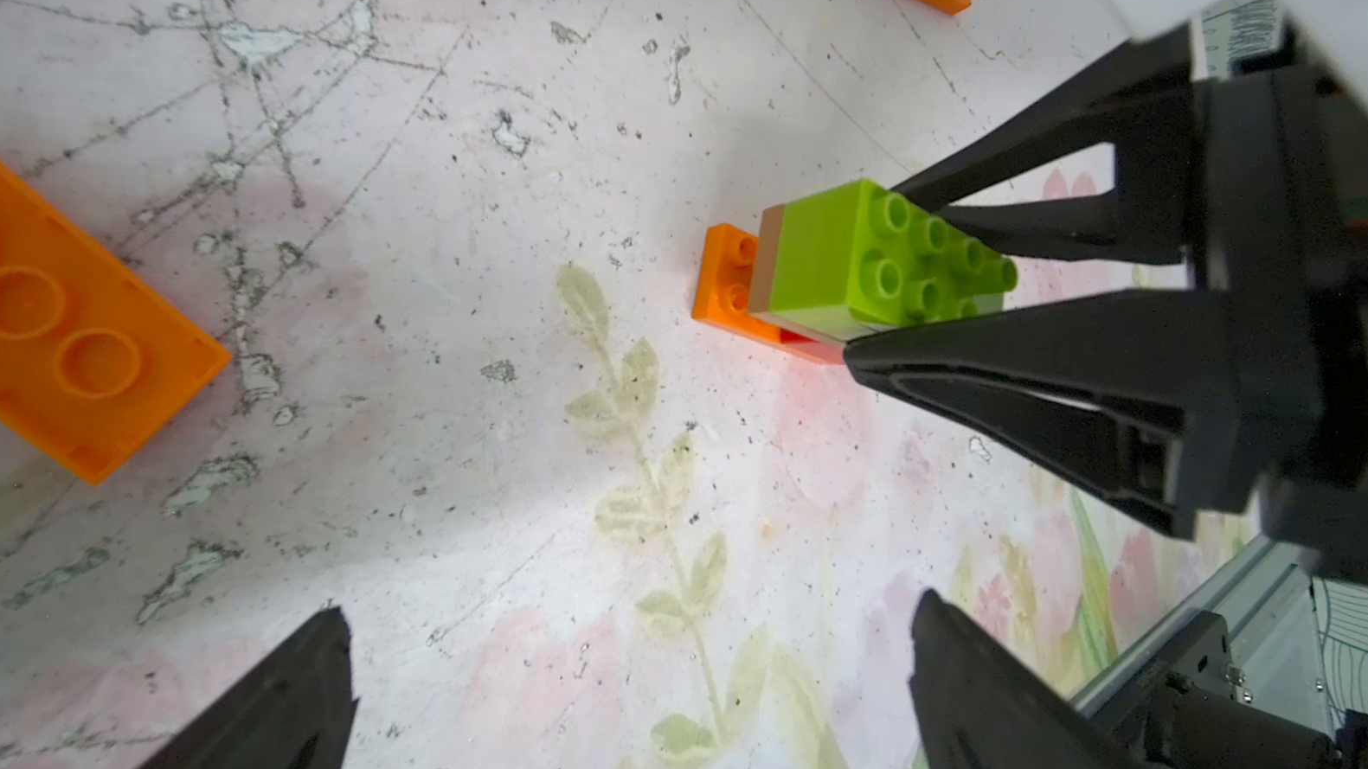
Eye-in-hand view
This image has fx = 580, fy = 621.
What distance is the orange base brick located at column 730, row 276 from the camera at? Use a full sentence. The orange base brick located at column 730, row 276 sits about 197 mm away.
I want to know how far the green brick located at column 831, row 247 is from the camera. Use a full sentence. The camera is 150 mm from the green brick located at column 831, row 247.
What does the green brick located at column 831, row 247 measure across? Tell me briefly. Probably around 36 mm.
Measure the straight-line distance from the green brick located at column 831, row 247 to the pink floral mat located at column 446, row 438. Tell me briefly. They're about 112 mm apart.
